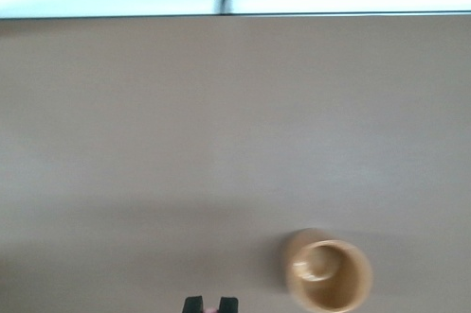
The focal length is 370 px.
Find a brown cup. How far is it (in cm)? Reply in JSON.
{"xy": [329, 271], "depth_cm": 50.4}
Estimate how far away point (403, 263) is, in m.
0.510
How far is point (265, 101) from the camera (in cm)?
52.9
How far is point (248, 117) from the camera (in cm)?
53.1
